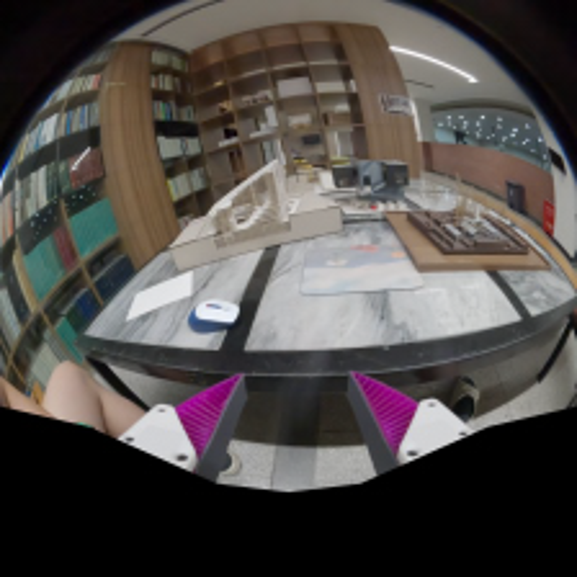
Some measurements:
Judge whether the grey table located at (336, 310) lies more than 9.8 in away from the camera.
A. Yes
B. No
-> A. Yes
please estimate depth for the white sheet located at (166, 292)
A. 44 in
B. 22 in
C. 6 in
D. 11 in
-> B. 22 in
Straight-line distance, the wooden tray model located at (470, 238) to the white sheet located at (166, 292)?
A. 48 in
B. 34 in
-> B. 34 in
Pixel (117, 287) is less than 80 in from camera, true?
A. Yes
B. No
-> A. Yes
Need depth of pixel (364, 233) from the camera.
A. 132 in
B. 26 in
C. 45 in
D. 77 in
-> B. 26 in
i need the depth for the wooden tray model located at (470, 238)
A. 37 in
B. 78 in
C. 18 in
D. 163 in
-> C. 18 in
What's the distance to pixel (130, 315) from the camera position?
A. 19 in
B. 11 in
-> A. 19 in
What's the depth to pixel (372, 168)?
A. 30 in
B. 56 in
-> A. 30 in
